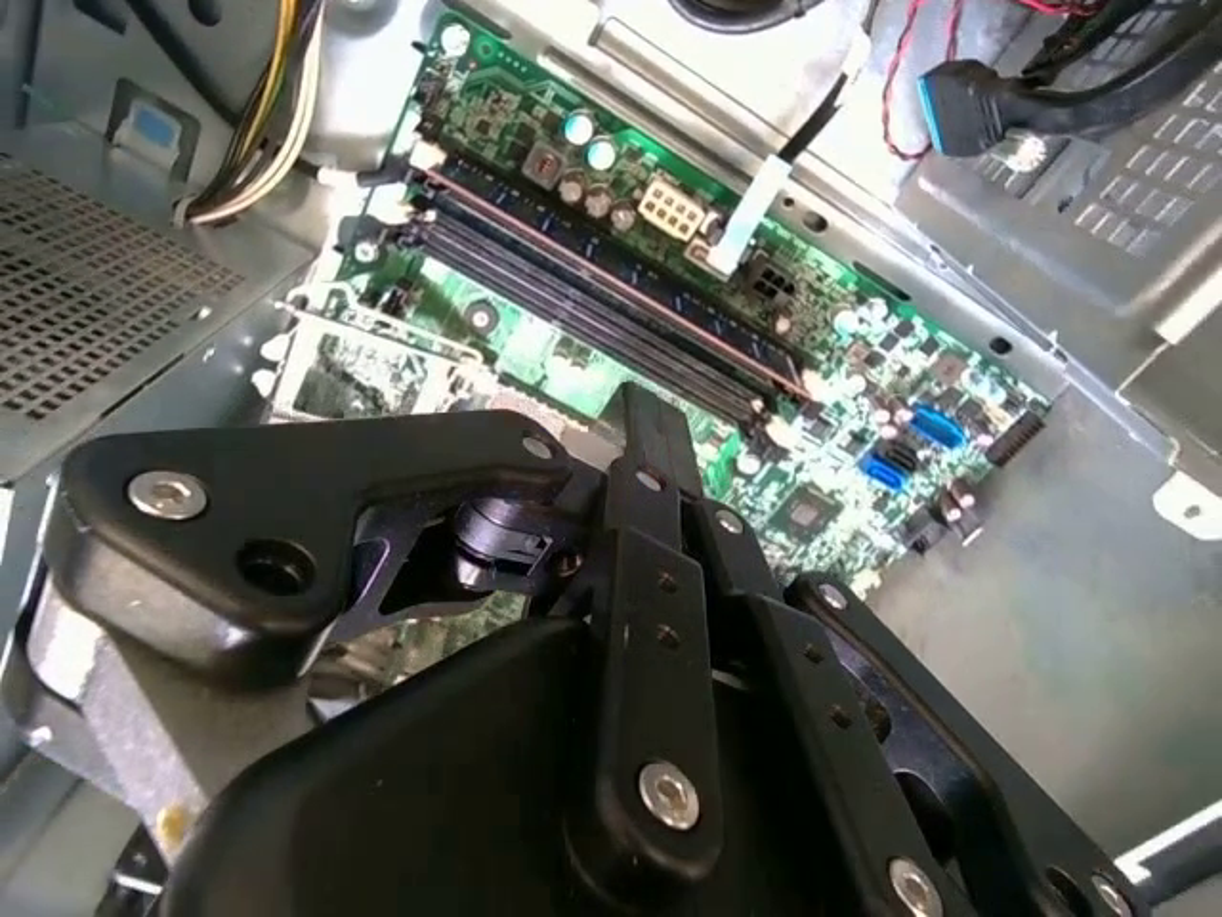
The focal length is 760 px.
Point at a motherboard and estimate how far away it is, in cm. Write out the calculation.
Position in the image: (541, 277)
Edges: (381, 220), (975, 500)
Span in pixels = √((975 - 381)² + (500 - 220)²) = 657 px
Real span ≈ 23.3 cm
Distance from the camera = focal length × real span / span in pixels = 760 × 23.3 / 657 = 27.0 cm
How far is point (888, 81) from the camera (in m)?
0.232
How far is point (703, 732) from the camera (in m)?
0.071
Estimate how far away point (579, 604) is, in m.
0.098
